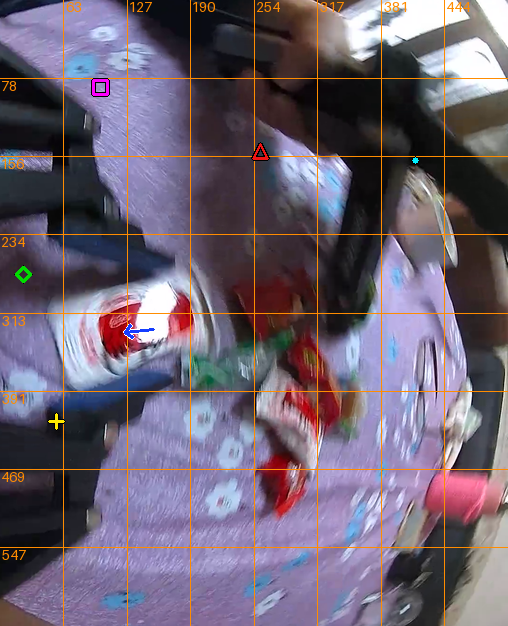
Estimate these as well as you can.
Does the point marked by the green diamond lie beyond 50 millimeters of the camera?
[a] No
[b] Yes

[b] Yes

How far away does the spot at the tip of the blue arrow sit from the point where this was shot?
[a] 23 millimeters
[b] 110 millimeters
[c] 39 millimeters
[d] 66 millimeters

[b] 110 millimeters

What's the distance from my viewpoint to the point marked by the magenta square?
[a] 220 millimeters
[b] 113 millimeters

[b] 113 millimeters

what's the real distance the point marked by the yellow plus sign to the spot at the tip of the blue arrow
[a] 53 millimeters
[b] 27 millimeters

[a] 53 millimeters

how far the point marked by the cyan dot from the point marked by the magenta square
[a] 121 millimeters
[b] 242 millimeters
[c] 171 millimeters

[c] 171 millimeters

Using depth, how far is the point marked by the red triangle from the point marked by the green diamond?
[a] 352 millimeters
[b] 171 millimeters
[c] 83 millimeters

[b] 171 millimeters

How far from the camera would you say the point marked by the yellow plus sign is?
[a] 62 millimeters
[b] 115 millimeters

[a] 62 millimeters

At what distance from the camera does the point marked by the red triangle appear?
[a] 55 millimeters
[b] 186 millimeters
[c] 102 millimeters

[b] 186 millimeters

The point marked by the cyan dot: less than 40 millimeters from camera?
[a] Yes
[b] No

[b] No

